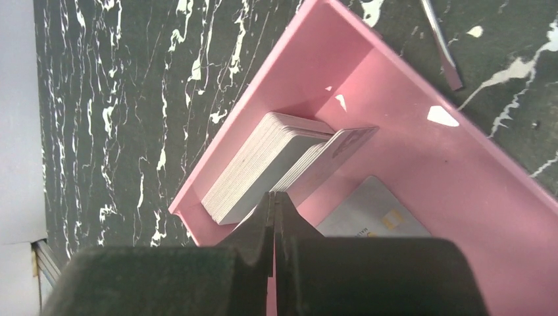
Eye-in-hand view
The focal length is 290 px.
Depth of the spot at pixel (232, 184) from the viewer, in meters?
0.170 m
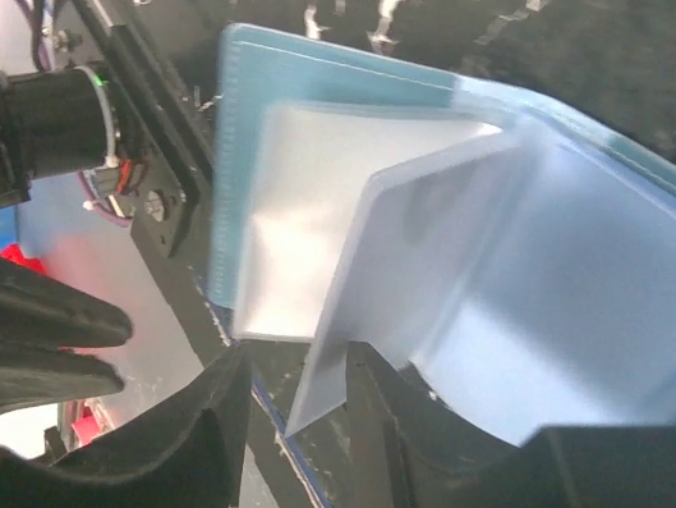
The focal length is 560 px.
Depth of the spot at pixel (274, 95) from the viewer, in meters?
0.147 m
